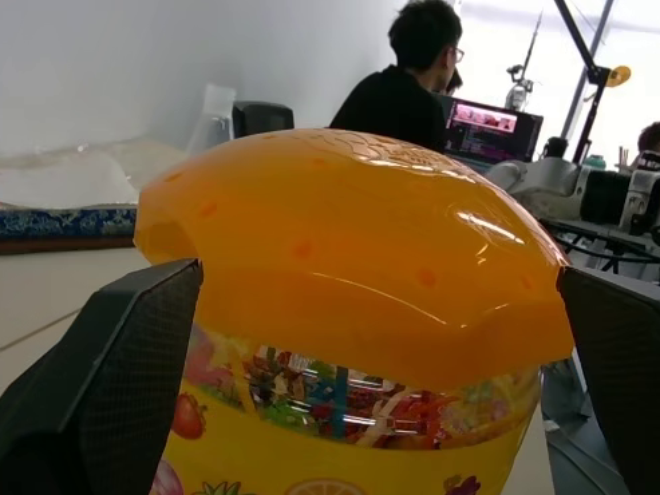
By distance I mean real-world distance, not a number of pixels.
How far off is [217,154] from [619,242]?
373 mm

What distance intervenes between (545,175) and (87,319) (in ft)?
1.47

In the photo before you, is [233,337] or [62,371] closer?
[62,371]

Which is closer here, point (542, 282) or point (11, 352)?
point (542, 282)

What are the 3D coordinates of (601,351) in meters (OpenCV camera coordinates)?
(0.044, 0.017, 0.084)

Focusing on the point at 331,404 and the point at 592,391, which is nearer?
the point at 592,391

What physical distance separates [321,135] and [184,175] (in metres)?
0.04

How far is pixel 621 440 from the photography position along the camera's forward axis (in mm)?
77

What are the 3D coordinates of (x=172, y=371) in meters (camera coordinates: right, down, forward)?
(-0.025, 0.020, 0.084)

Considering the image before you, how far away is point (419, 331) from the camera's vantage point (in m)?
0.11

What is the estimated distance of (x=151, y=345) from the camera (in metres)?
0.08

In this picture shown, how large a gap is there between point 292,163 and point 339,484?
0.08 m

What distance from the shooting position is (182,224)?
0.13 metres

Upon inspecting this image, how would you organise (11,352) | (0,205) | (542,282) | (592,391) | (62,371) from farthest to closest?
(0,205) > (11,352) > (542,282) > (592,391) > (62,371)

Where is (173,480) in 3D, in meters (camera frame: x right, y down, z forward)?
(-0.042, 0.062, 0.141)

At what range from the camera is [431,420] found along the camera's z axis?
124 mm

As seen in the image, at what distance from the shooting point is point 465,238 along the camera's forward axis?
0.407ft

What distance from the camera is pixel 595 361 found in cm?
8.7

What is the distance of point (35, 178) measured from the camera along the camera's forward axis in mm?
654

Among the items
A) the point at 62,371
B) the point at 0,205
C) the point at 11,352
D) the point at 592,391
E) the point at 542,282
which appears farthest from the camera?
the point at 0,205

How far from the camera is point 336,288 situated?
0.368 feet

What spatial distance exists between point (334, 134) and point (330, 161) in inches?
1.04

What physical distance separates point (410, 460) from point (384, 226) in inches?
2.24
